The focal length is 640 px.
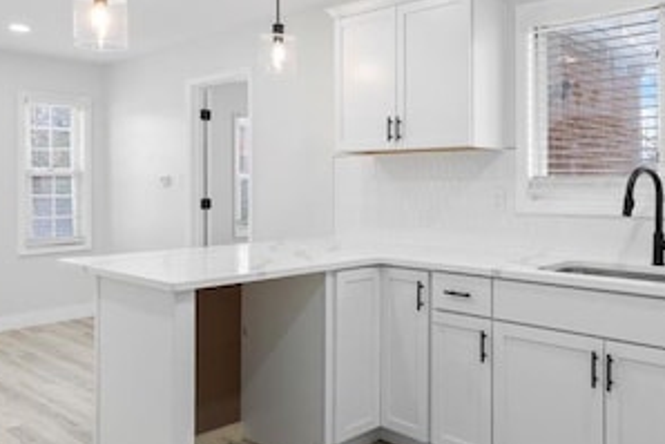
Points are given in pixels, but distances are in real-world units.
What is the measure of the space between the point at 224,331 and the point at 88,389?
135 centimetres

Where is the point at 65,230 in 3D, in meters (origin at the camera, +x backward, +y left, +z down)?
(-6.51, 2.53, 0.07)

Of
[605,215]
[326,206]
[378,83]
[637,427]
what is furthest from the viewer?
[326,206]

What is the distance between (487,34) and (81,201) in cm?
475

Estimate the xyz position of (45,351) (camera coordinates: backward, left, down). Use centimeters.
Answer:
(-528, 218, 98)

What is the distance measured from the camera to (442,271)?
2.88m

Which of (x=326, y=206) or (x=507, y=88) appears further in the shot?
(x=326, y=206)

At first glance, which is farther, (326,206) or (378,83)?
(326,206)

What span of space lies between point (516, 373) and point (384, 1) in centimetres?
206

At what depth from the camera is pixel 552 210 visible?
310 centimetres

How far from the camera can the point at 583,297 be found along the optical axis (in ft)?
7.86

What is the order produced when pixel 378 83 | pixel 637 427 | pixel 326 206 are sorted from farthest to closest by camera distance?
pixel 326 206
pixel 378 83
pixel 637 427

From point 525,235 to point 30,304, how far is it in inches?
187

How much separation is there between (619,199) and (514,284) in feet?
2.51

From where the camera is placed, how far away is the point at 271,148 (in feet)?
15.7

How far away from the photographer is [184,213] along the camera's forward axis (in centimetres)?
579

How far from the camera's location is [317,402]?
3.00 m

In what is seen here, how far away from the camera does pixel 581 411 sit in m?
2.43

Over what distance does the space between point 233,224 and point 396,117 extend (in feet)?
9.17

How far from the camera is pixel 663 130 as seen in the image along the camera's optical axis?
2.76m

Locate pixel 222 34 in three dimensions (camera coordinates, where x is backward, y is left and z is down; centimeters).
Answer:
(-527, 88, -154)

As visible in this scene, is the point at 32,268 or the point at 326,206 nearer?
the point at 326,206

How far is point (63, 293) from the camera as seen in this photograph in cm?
635
